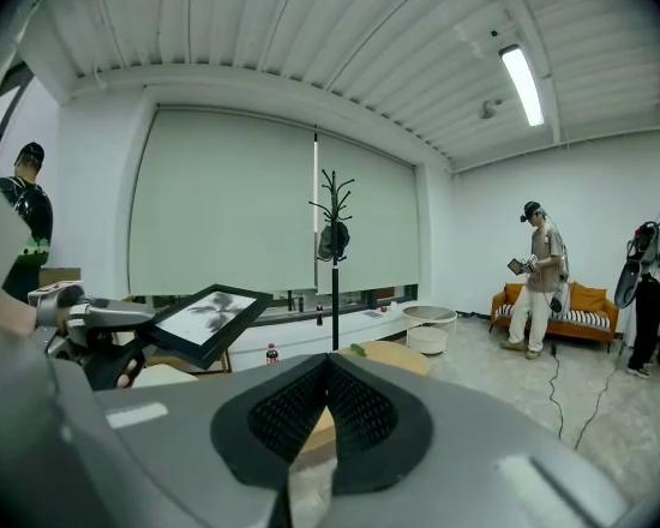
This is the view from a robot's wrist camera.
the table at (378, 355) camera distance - 3.3 ft
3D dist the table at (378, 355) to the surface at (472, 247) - 9.4 ft
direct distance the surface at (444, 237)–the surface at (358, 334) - 6.9 ft
